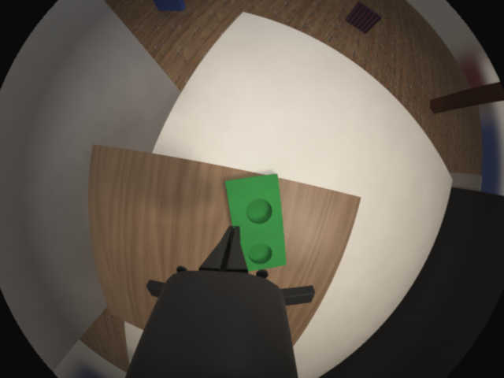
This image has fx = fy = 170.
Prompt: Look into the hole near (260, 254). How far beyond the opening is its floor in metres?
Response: about 0.008 m

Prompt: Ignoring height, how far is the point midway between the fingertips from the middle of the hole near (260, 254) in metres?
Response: about 0.051 m

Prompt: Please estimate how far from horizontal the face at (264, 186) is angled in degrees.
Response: about 0 degrees

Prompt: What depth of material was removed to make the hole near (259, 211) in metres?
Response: about 0.008 m

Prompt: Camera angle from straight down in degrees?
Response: about 7 degrees

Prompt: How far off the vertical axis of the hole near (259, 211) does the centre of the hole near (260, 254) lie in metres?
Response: about 0.051 m

